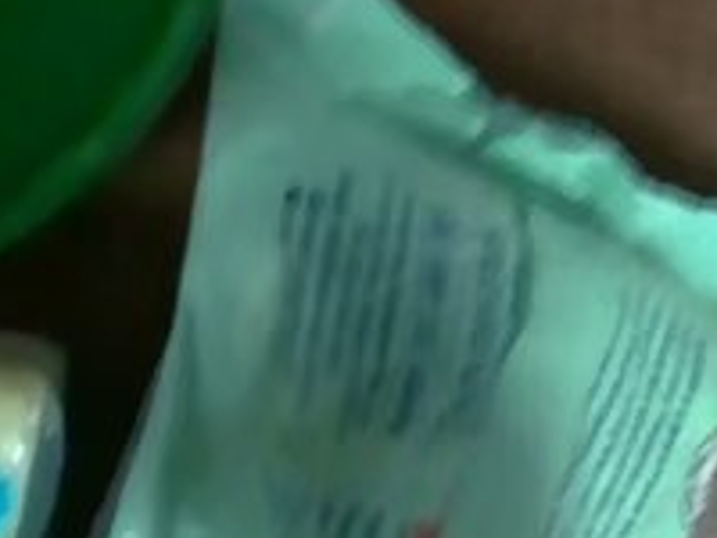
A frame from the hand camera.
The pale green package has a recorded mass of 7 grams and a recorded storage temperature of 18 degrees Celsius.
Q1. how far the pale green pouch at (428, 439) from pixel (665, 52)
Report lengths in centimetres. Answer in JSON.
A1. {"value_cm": 6.3}

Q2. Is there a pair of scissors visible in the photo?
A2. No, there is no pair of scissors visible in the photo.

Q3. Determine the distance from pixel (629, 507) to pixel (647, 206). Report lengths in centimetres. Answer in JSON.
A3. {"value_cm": 3.5}

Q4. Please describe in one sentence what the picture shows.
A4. The picture is a blurry close-up of a pale green plastic package with dark printed lines of text, with part of a bright green object at the upper left and part of a pale object at the lower left against a dark brown background.

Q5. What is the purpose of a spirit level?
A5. Checking whether a surface is level

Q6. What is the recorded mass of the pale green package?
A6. The recorded mass of the pale green package is 7 grams.

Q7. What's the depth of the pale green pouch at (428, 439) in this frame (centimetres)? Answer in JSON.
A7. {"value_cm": 11.6}

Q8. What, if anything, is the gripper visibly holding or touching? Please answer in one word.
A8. Nothing

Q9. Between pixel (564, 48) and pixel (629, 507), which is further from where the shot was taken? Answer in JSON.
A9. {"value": "pixel (564, 48)"}

